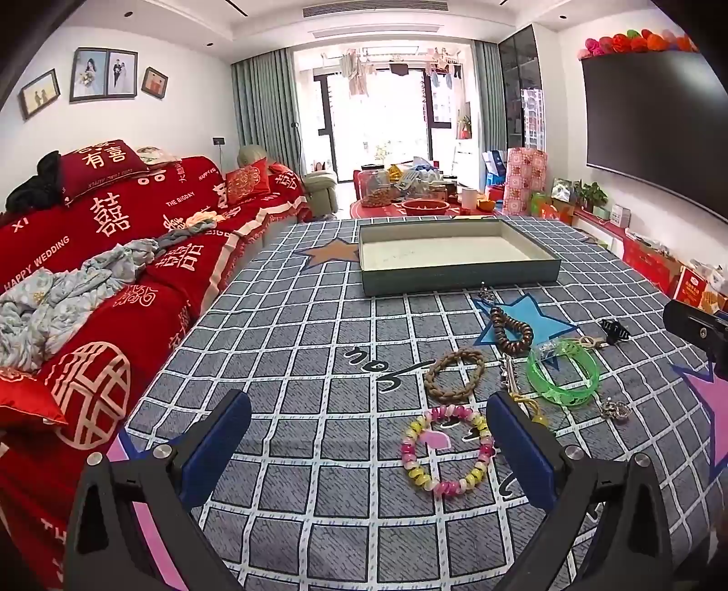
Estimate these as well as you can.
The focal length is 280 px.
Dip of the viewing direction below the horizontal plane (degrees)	29 degrees
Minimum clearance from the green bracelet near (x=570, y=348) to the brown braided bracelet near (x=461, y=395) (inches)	1.5 inches
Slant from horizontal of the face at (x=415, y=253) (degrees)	2 degrees
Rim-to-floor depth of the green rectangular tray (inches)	1.1 inches
